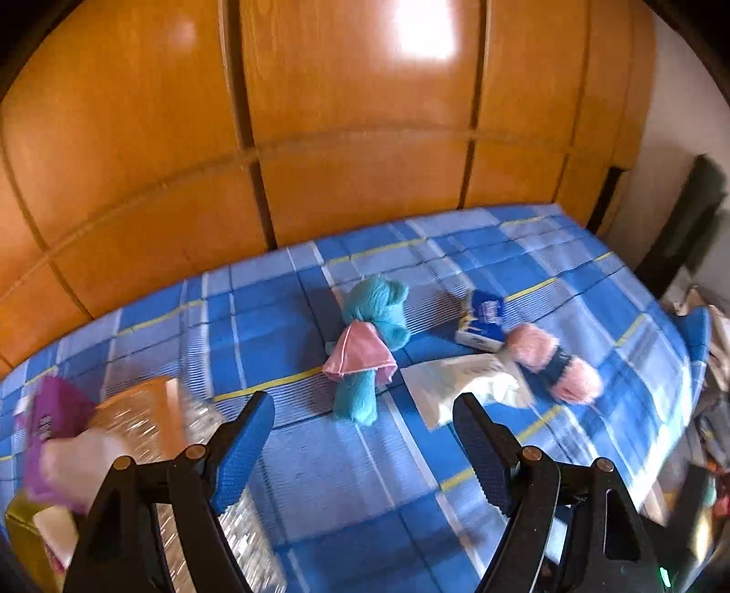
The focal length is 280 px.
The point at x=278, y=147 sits 309 mm from the camera.
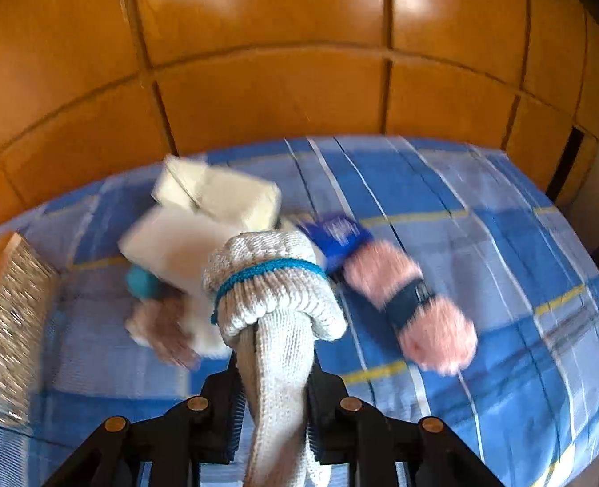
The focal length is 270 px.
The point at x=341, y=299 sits 226 mm from the camera.
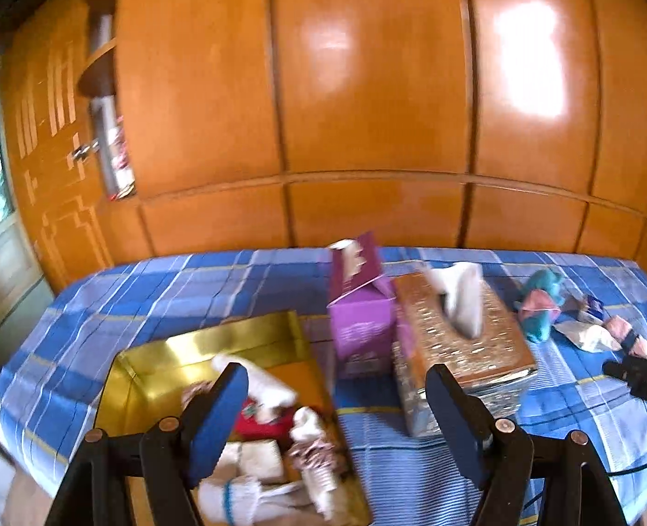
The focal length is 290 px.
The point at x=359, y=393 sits 292 mm from the camera.
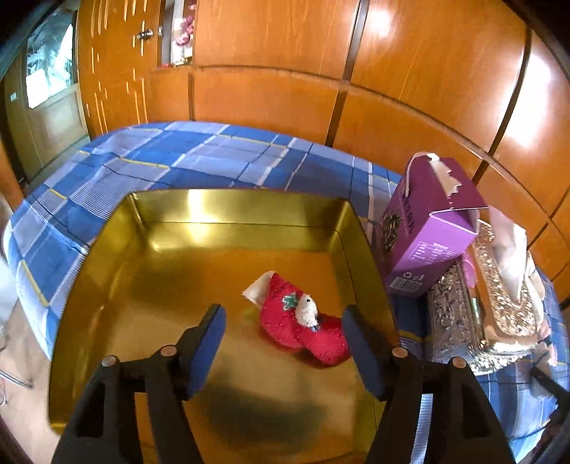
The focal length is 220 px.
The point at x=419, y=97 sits 305 mm from the camera.
